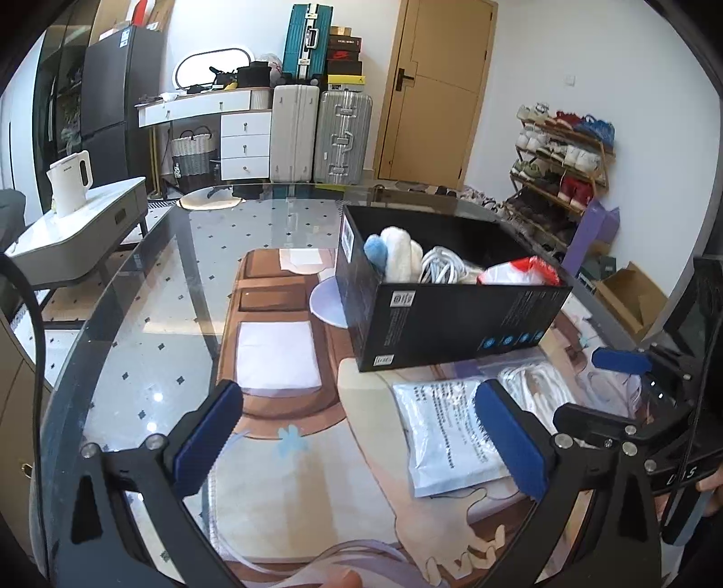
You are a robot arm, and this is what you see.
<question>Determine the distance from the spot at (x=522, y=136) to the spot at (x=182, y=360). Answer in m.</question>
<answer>1.989</answer>
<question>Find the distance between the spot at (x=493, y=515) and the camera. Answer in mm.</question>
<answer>110</answer>
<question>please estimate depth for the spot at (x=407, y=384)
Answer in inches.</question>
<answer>7.2</answer>
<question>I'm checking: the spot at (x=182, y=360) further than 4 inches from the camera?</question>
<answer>yes</answer>
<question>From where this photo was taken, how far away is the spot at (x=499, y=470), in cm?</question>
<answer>12.7</answer>
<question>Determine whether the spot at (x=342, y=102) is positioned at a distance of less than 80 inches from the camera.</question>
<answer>yes</answer>
